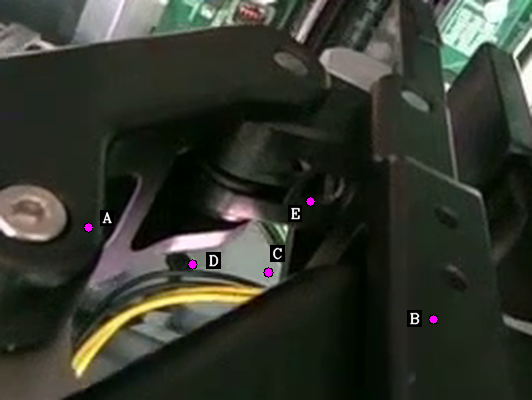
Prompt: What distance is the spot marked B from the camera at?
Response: About 7 centimetres

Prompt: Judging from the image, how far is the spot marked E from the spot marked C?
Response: About 19 centimetres

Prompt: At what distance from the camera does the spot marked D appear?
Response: About 30 centimetres

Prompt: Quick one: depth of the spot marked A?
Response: About 8 centimetres

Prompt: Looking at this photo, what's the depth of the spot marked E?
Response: About 11 centimetres

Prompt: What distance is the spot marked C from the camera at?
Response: About 30 centimetres

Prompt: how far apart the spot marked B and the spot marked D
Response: About 23 centimetres

